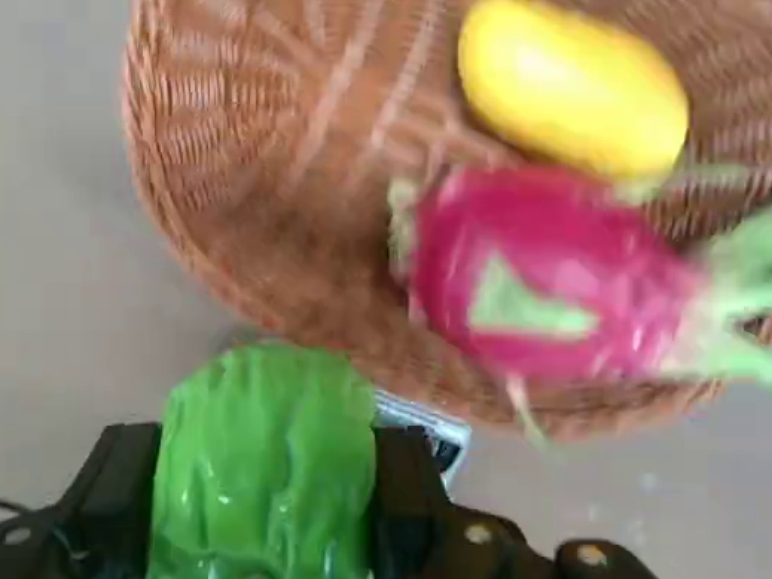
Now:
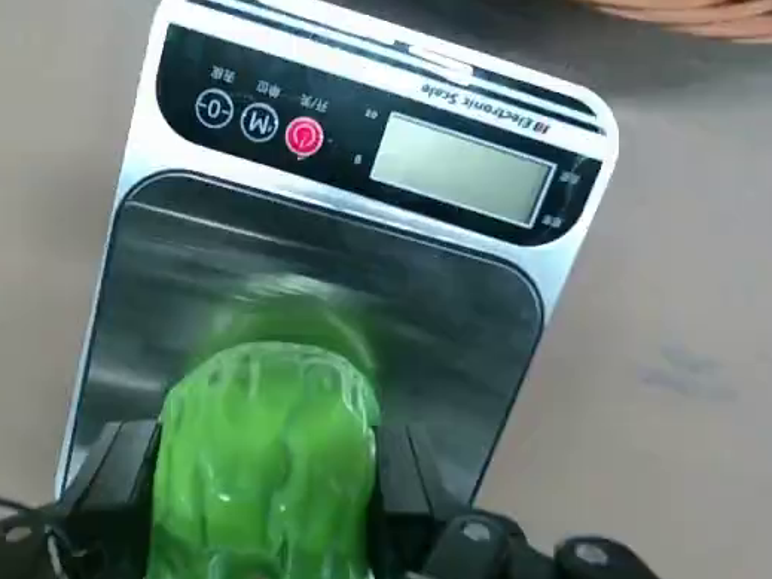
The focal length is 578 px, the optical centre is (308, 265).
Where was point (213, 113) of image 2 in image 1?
hidden
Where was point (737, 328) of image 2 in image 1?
[540, 518]
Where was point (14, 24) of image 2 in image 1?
[163, 337]
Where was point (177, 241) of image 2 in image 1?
hidden
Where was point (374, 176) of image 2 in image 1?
hidden
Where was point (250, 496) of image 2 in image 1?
moved
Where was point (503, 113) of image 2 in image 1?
[414, 417]
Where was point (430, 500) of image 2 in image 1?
on the gripper
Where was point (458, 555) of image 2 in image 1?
on the gripper
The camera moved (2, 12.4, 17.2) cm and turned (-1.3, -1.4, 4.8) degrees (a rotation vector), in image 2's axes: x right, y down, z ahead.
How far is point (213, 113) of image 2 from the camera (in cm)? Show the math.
In image 1: hidden, so can't triangulate
Depth ≈ 17.8 cm
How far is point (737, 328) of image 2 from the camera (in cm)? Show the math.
In image 1: (540, 518)
Lens distortion: small
Without the rotation = (540, 518) rotated by (1.3, 1.4, -4.8) degrees = (574, 484)
Shift in x = 574 − 737 = -163 px
Pixels from centre = 574 − 308 = 266 px
Depth = (focal length × move right − pixels from centre × move ahead) / shift = (578 × 2 − 266 × 17.2) / (-163) = (1156 − 4575.2) / (-163) = -3419.2 / (-163) = 21.0 cm
